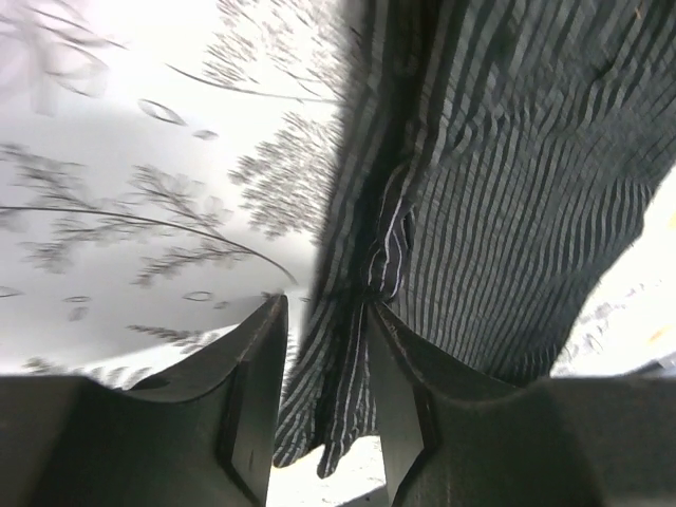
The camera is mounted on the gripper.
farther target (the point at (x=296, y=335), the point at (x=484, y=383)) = The point at (x=296, y=335).
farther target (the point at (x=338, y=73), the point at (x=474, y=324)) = The point at (x=474, y=324).
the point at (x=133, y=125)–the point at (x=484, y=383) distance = 3.6 in.
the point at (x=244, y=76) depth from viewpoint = 3.9 in.
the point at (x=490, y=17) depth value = 3.9 in.
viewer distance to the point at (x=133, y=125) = 3.7 in.
